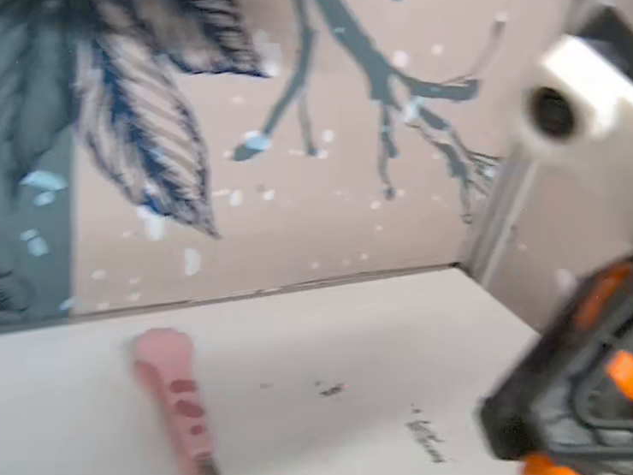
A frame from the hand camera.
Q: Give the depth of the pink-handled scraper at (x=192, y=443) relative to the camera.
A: Approximately 39.5 centimeters.
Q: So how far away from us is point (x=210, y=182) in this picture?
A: Approximately 57.9 centimeters.
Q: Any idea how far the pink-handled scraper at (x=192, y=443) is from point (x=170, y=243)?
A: Approximately 23.3 centimeters.
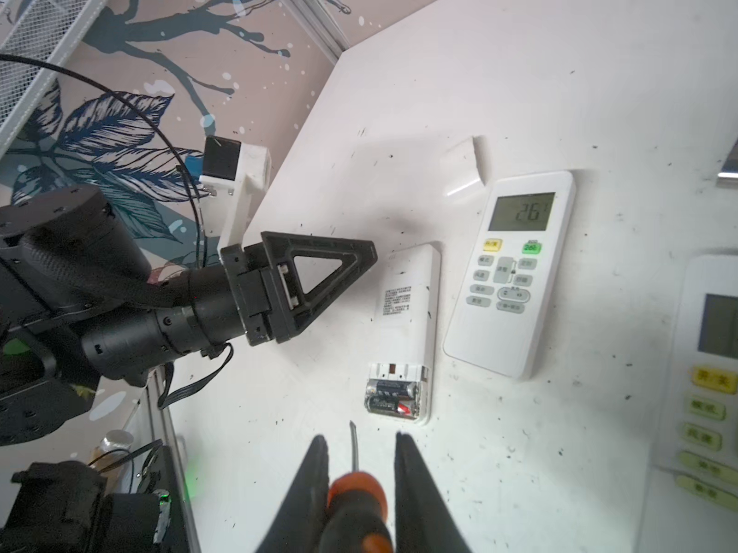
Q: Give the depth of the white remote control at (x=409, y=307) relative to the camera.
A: Approximately 23.9 centimeters.
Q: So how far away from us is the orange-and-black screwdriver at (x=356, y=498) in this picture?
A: Approximately 7.7 centimeters.
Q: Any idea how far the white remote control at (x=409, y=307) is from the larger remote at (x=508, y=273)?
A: Approximately 7.4 centimeters.
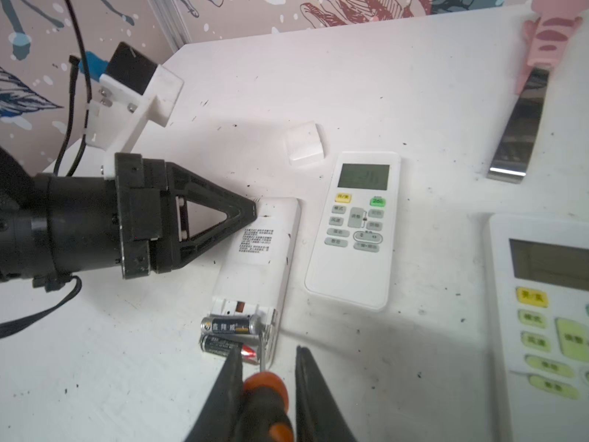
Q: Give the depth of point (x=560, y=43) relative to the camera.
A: Approximately 23.6 centimeters.
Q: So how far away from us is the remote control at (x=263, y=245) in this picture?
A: Approximately 19.4 centimeters.
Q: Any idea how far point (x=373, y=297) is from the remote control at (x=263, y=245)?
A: Approximately 8.4 centimeters.
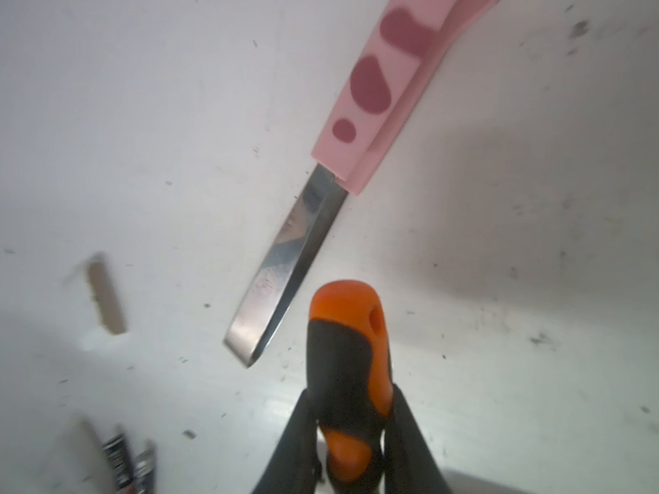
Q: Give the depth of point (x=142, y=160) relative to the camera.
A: Approximately 19.8 centimeters.
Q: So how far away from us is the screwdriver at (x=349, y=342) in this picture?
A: Approximately 7.2 centimeters.
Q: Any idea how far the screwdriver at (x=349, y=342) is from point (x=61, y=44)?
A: Approximately 30.2 centimeters.
